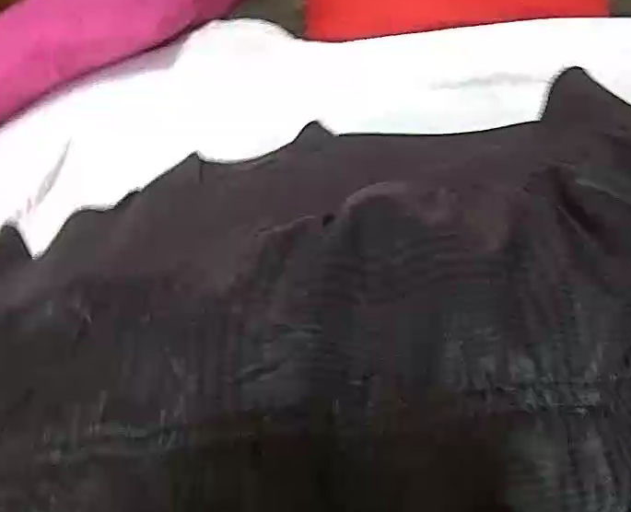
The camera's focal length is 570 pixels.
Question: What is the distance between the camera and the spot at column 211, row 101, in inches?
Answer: The camera sees the spot at column 211, row 101 at a depth of 21.8 in.

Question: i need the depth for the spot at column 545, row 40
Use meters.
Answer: The range from the camera to the spot at column 545, row 40 is 0.535 m.

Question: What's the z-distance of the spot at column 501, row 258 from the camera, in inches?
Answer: Along the camera's viewing axis, the spot at column 501, row 258 is 6.6 in out.

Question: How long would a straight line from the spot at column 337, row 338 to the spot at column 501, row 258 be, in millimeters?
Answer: The vector from the spot at column 337, row 338 to the spot at column 501, row 258 has a length of 56 mm.

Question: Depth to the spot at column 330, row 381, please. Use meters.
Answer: The spot at column 330, row 381 sits 0.152 m from the camera.

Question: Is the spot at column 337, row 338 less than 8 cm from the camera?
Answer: no

